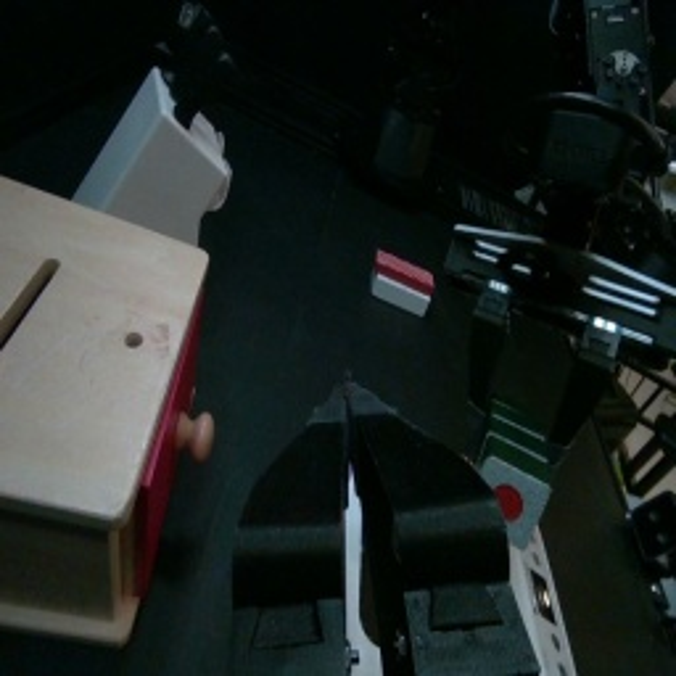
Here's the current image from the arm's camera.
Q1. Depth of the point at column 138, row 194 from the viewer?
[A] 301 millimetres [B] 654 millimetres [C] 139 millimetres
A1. A

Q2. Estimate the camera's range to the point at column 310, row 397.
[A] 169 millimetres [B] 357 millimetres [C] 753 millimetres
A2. B

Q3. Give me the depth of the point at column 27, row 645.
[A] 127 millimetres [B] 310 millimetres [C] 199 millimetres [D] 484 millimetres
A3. C

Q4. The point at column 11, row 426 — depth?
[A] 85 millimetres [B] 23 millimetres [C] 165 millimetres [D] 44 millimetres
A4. C

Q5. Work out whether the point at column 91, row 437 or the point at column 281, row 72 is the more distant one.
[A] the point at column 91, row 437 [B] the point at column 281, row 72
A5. B

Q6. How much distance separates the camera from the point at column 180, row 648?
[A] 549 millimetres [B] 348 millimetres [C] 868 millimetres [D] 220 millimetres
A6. D

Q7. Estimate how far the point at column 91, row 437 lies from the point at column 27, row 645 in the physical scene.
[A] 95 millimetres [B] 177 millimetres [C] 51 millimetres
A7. A

